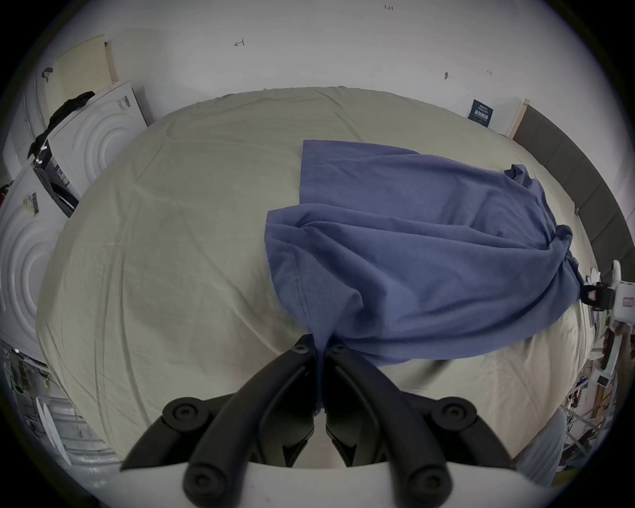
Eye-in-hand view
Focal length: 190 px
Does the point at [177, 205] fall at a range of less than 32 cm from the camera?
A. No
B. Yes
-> B
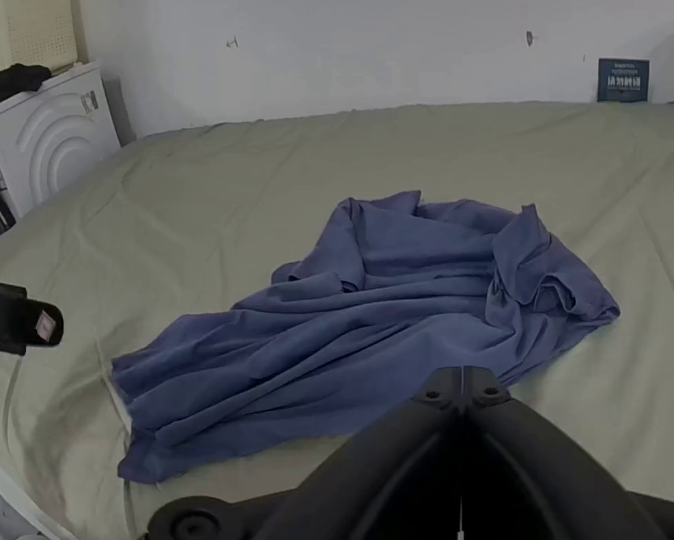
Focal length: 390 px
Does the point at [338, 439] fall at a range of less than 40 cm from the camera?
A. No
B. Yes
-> B
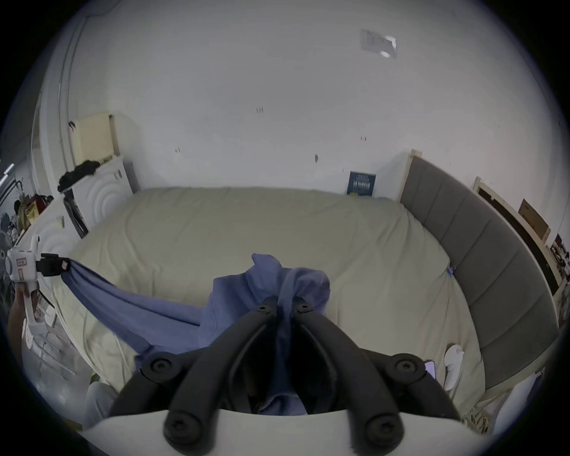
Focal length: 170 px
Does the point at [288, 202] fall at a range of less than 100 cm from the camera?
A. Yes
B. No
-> A
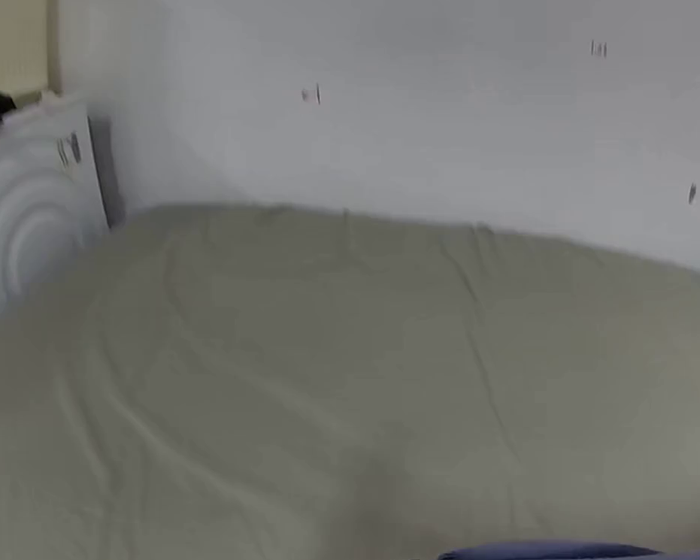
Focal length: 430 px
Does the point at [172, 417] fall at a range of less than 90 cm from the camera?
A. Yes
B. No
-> A
